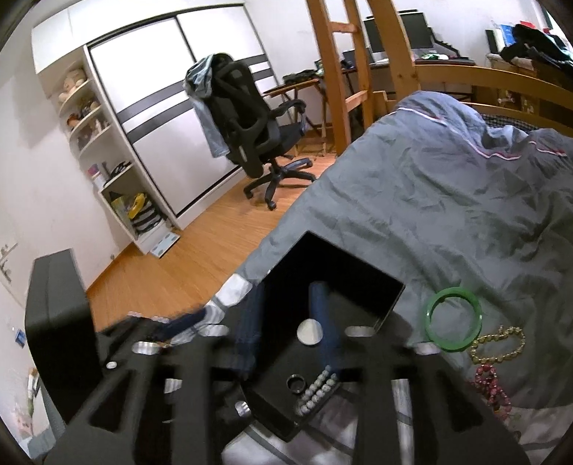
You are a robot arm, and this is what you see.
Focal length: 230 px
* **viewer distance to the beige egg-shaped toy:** no beige egg-shaped toy visible
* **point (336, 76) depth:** 51.0 centimeters
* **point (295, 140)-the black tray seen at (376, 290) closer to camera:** the black tray seen at (376, 290)
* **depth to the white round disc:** 23.1 centimeters
